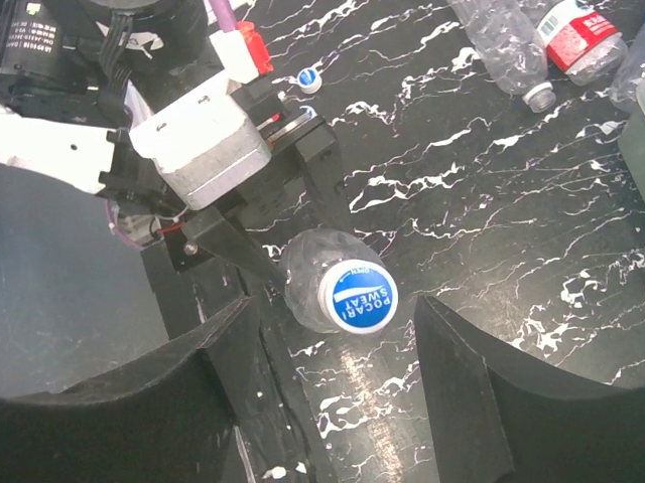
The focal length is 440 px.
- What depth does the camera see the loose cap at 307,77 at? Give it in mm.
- I'd say 593 mm.
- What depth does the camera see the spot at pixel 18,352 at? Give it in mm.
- I'd say 647 mm.
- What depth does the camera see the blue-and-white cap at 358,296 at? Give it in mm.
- I'd say 174 mm.
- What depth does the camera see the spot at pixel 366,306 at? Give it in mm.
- I'd say 174 mm.
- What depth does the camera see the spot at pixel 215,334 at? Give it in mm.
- I'd say 103 mm.
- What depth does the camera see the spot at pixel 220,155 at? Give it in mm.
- I'd say 175 mm.
